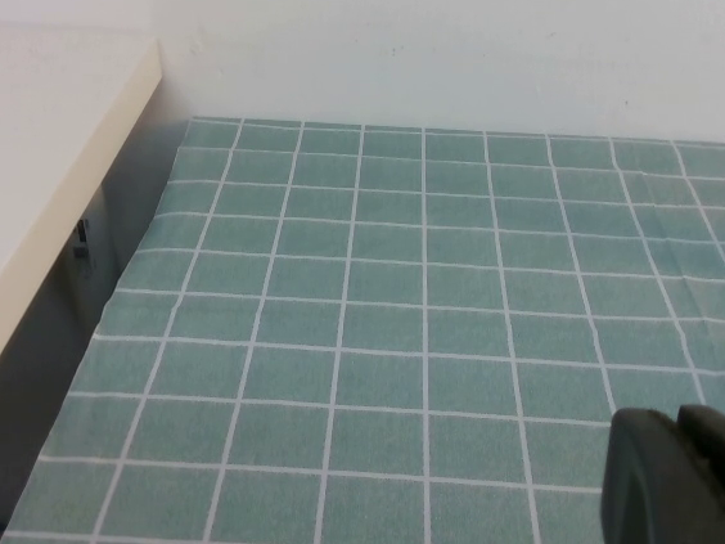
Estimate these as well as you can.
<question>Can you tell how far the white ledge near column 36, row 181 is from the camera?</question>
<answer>43.9 centimeters</answer>
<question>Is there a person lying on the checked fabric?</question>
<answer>No, nobody is there.</answer>
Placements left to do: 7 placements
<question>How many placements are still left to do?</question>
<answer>7 placements</answer>
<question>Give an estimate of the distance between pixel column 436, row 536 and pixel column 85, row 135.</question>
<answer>31.4 centimeters</answer>
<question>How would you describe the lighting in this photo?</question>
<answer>Soft and fairly even.</answer>
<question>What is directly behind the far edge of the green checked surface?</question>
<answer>A plain white wall is behind its far edge.</answer>
